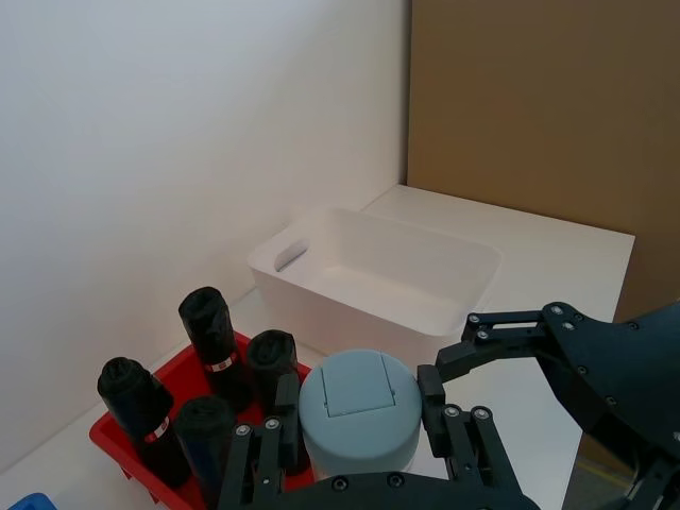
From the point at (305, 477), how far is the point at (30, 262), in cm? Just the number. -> 34.7
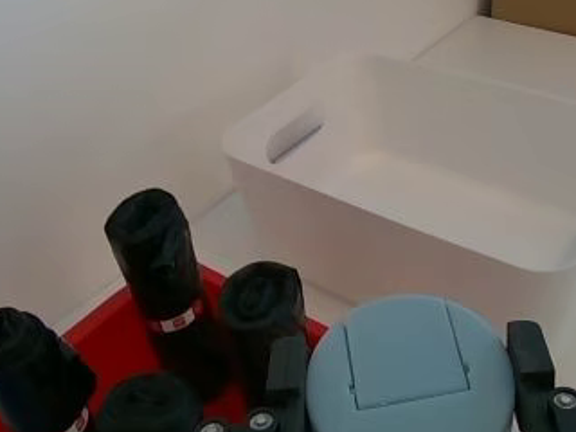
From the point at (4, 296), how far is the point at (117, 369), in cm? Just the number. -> 11.3
